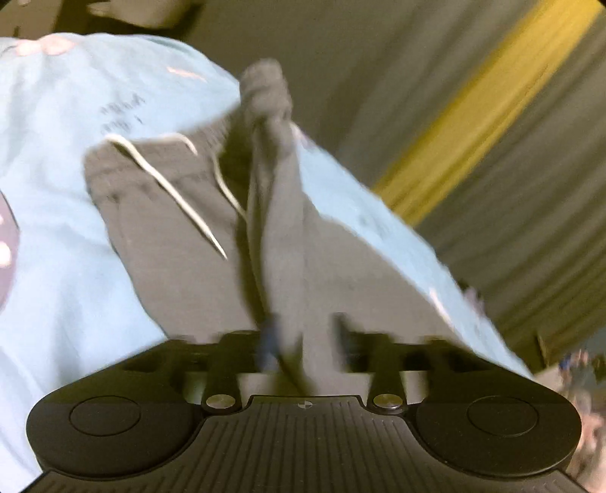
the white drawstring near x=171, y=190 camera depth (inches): 9.3
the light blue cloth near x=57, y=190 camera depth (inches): 6.6
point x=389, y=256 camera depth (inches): 18.0
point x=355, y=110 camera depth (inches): 42.1
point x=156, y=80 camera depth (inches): 13.2
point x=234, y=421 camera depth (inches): 2.1
